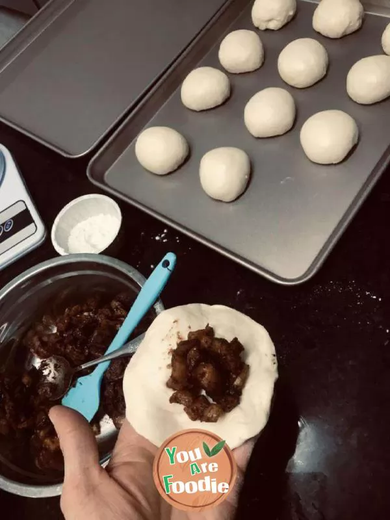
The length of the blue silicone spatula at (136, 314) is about 16.7cm.
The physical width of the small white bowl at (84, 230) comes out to 8.3cm.
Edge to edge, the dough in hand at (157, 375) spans 12.3cm.
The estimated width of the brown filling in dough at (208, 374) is 6.0cm.
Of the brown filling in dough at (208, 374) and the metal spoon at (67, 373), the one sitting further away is the metal spoon.
